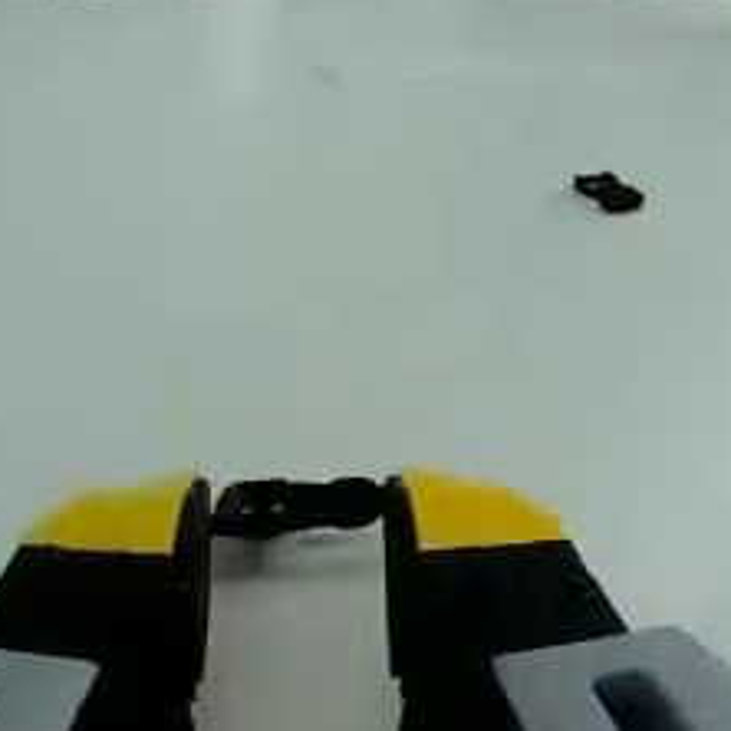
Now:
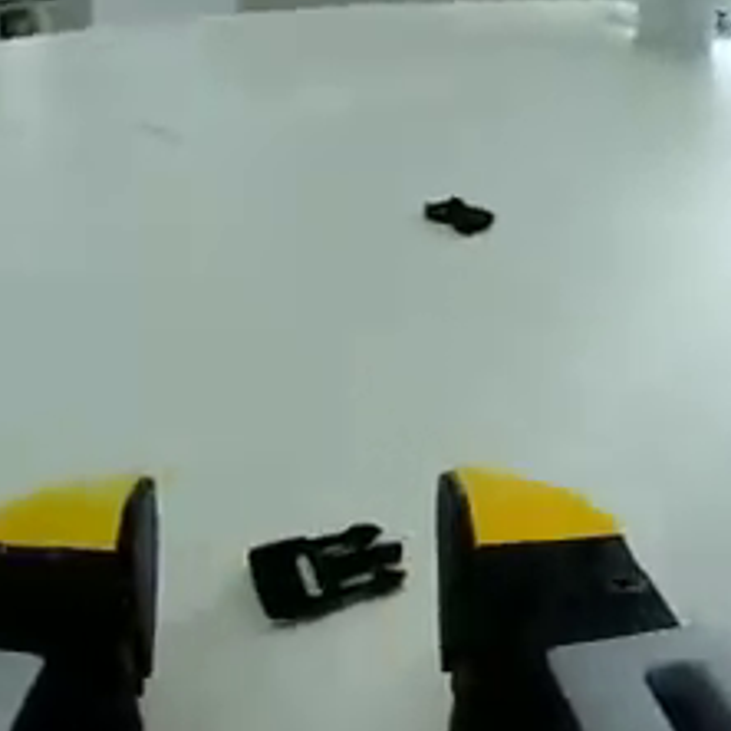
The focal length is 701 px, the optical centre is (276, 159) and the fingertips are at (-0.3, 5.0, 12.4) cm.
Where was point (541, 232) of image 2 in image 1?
[695, 226]
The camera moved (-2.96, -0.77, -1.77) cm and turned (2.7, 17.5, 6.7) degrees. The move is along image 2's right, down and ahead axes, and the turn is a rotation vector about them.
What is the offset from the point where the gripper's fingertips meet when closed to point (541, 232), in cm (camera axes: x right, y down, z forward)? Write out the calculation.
Same point in image 1: (695, 226)
Lens distortion: too large to triangulate
Estimated depth ~ 30.5 cm
Right of the camera ~ 12.2 cm
Down from the camera ~ 3.3 cm
From the fingertips = (right, down, depth) - fingertips = (12.2, 3.3, 30.5) - (-0.3, 5.0, 12.4) = (12.5, -1.7, 18.1) cm
Between the fingers? no
